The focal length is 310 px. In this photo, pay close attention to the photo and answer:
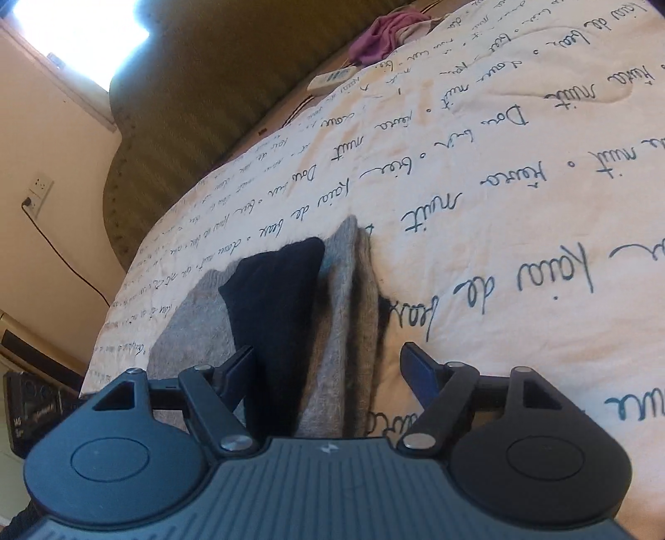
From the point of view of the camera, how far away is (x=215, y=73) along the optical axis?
84.0 cm

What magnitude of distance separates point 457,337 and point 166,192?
1076 millimetres

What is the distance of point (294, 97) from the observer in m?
0.90

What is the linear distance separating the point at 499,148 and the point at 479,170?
0.02 meters

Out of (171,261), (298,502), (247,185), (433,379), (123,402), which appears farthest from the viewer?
(171,261)

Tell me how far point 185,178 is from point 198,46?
48.6 centimetres

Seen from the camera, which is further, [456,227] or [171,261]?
[171,261]

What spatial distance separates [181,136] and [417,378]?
3.551 ft

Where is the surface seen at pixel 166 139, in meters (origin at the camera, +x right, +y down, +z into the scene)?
(-0.550, -0.473, 0.868)

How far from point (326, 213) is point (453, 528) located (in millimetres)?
251

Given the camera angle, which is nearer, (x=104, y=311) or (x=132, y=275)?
(x=132, y=275)

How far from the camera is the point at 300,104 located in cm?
75.2

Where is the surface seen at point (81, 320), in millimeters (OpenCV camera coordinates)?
(-949, 158, 903)

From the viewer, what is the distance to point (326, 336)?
0.447 feet

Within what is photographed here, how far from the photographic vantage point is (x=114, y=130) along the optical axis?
0.80 meters

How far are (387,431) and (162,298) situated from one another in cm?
43.6

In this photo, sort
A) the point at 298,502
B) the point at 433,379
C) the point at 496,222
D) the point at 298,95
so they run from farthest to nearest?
the point at 298,95
the point at 496,222
the point at 433,379
the point at 298,502

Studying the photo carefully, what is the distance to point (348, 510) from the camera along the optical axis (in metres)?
0.04

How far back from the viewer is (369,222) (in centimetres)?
21.9

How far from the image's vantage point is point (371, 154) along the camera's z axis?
0.879 feet

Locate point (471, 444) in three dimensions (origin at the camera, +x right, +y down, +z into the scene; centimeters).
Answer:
(2.8, 3.3, 5.1)

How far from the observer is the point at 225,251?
0.37 metres

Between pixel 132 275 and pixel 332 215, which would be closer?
pixel 332 215
